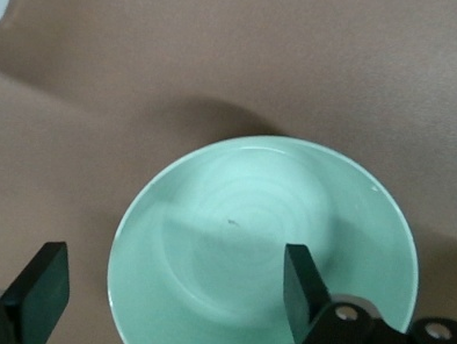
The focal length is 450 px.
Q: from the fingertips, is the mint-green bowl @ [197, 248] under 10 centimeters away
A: Yes
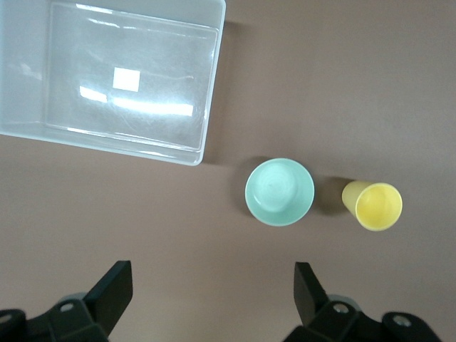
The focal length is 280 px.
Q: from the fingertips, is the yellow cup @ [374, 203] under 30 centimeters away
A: No
